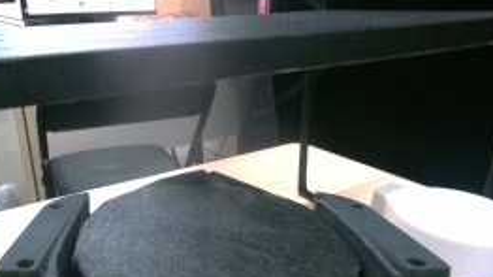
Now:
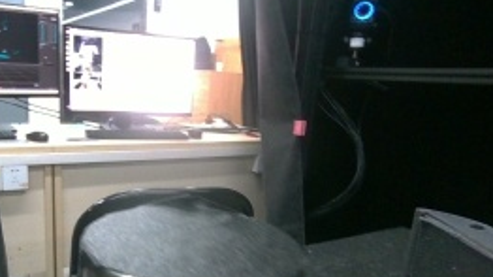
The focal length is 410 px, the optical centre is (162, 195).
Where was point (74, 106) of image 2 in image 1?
[32, 10]
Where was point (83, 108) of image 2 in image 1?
[43, 11]
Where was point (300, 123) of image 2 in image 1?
[264, 1]
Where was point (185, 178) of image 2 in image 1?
hidden
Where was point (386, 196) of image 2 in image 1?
[353, 70]
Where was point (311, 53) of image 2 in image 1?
out of view
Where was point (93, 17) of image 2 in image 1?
out of view
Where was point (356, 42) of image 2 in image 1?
out of view
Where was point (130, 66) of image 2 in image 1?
out of view
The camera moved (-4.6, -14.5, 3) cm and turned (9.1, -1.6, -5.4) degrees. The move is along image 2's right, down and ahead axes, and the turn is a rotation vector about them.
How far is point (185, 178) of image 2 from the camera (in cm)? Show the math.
Same point in image 1: hidden, so can't triangulate
Depth ≈ 170.8 cm
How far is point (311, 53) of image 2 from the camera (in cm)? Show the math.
Same point in image 1: out of view, so can't triangulate
Depth ≈ 136.4 cm
